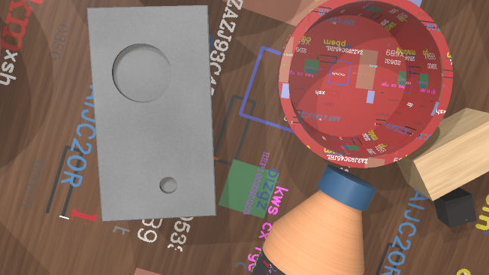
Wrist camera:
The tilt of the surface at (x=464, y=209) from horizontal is 0 deg.
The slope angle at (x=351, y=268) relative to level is 40 deg.
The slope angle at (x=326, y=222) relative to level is 37 deg.
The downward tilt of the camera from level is 79 deg.
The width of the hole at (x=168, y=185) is 0.3 inches.
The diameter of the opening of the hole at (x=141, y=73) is 1.1 inches.
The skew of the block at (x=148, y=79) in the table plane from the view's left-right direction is 88 deg.
